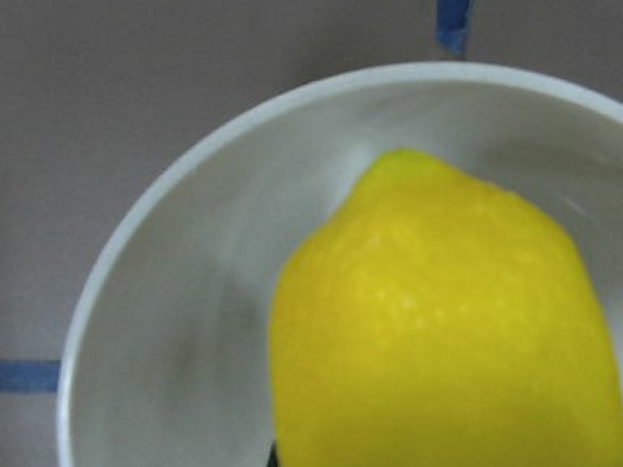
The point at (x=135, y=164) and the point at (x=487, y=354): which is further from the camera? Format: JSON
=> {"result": "point at (x=135, y=164)"}
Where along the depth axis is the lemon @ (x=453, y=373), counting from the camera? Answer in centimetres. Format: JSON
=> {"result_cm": 12.2}
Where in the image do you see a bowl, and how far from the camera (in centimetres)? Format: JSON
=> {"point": [180, 299], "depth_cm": 18.3}
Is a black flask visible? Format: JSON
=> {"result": false}
